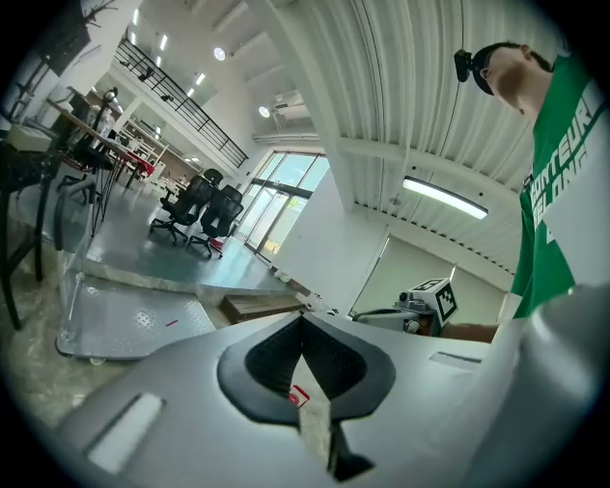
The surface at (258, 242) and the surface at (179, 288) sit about 13.0 ft from each other.
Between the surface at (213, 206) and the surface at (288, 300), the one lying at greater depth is the surface at (288, 300).
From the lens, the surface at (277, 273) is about 12.3 ft away.
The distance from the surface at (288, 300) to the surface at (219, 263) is 4.7 ft.
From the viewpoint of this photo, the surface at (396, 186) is 7.1 ft away.
